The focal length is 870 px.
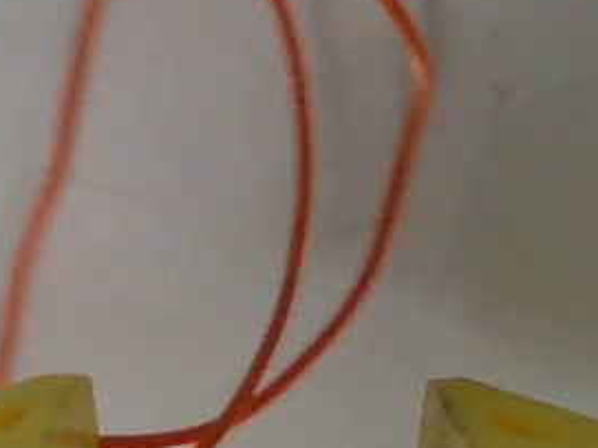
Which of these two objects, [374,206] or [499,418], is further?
[374,206]

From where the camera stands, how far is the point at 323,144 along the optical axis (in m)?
0.105

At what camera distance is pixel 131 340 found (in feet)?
0.418

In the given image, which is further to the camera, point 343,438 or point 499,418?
point 343,438

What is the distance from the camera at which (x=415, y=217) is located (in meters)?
0.104

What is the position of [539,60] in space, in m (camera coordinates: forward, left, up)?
(0.092, -0.025, 0.017)

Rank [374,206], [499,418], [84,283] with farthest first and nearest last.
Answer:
[84,283]
[374,206]
[499,418]

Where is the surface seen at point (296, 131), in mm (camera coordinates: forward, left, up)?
(105, 0, 11)

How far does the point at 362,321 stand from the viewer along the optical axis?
0.112m

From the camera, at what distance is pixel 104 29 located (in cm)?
10.9

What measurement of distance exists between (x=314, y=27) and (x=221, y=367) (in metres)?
0.050

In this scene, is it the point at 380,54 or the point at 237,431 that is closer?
the point at 380,54

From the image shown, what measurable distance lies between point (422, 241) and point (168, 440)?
53 mm

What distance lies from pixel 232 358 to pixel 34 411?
0.042m

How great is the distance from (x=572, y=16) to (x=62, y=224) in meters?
0.074

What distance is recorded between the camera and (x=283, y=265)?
4.46 inches

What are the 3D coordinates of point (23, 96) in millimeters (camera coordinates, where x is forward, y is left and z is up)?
(118, 38, 18)

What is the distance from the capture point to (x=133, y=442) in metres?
0.135

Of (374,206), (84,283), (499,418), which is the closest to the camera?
(499,418)

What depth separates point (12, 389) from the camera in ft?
0.290

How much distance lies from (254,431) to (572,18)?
7.1 cm

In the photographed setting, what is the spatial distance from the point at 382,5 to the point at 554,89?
21 mm

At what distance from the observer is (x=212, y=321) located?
121mm
